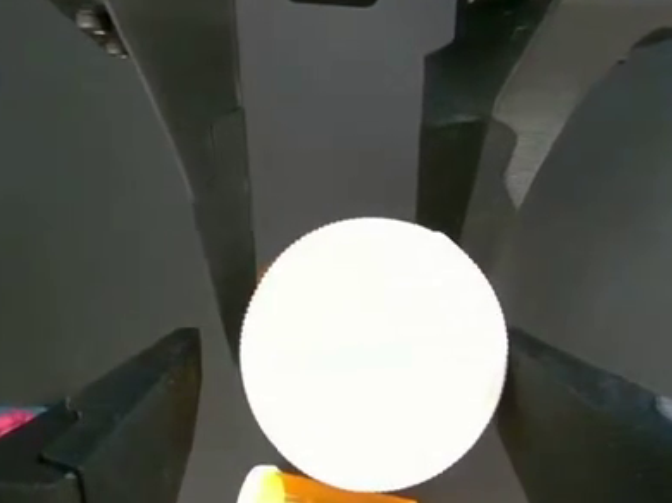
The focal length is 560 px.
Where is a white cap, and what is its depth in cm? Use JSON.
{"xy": [376, 333], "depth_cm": 9.1}
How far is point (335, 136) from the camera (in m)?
0.29
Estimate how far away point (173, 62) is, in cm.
9.0
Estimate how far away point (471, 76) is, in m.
0.11
